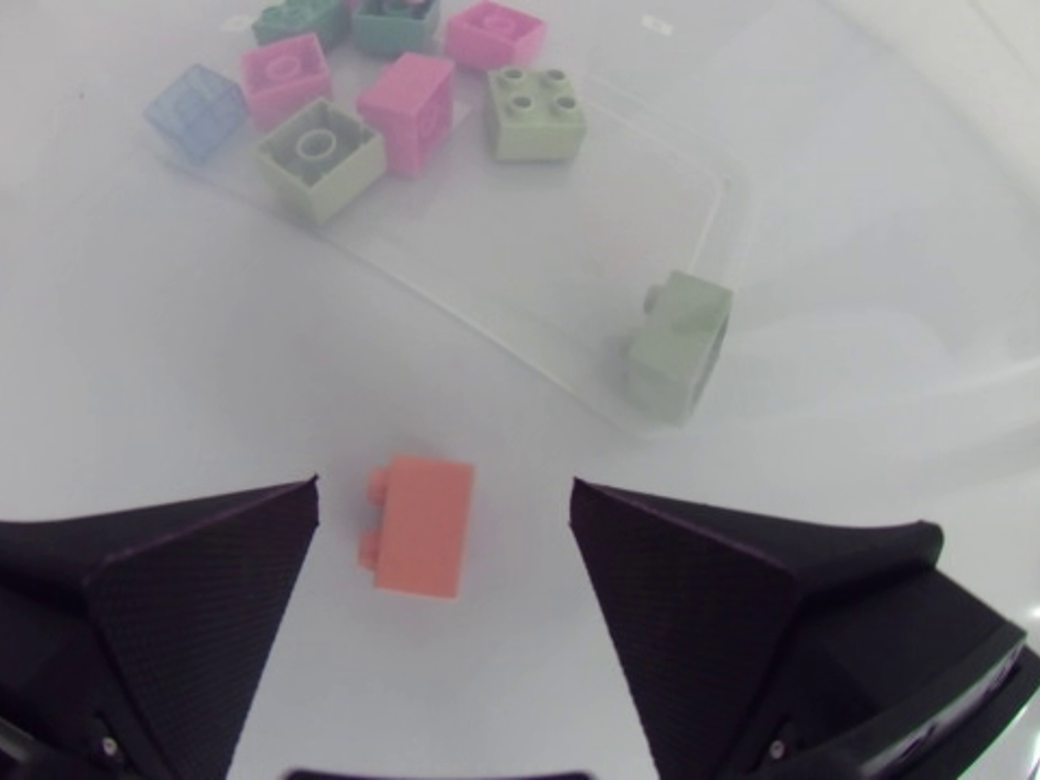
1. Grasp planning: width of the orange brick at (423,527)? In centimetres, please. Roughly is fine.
2 centimetres.
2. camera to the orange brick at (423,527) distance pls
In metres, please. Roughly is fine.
0.10 metres.
